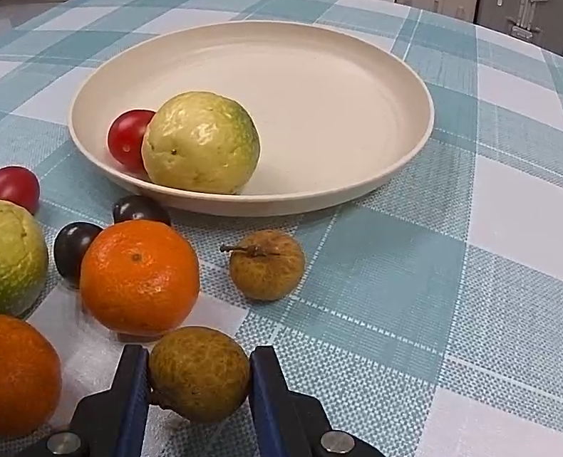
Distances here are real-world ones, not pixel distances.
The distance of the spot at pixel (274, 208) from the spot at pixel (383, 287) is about 0.056 m.
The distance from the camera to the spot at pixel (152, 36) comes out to 0.379 m.
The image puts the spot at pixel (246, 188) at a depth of 0.211 m.
